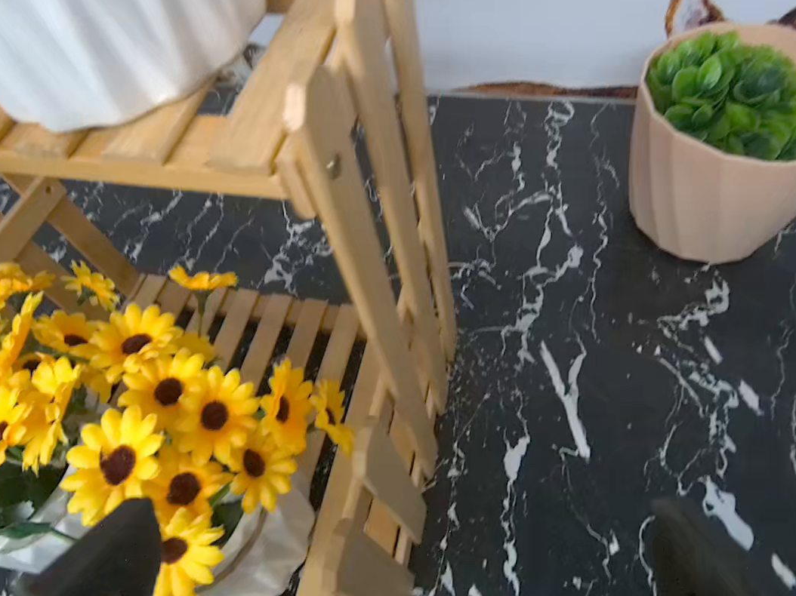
L/R offset to the green plant at (726,90) from the tips in millimetres? A rough figure will do. Answer: Right by 209 mm.
Would the beige pot at (711,204) remain out ahead of the end effector after it moves 200 mm forward? Yes or no? Answer: Yes.
how far do I still have to push forward to be even with the green plant at (726,90)
Answer in millimetres. A rough figure will do. Answer: 278 mm.
Should the arm shift up or down, in the image from its camera, to be aimed at the green plant at (726,90)? Answer: Up.
Relative to my gripper, is the beige pot at (711,204) on the left or the right? Answer: Right.
